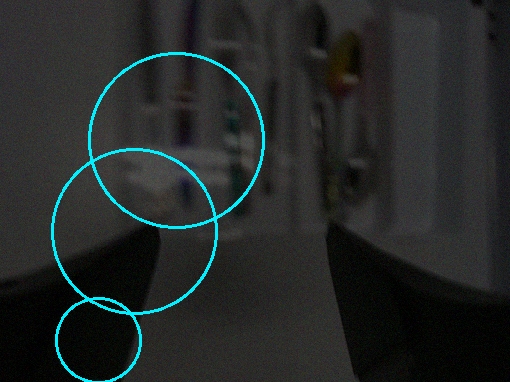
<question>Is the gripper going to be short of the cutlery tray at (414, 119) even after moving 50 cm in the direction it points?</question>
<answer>No</answer>
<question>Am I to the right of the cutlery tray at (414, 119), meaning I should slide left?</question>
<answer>No</answer>
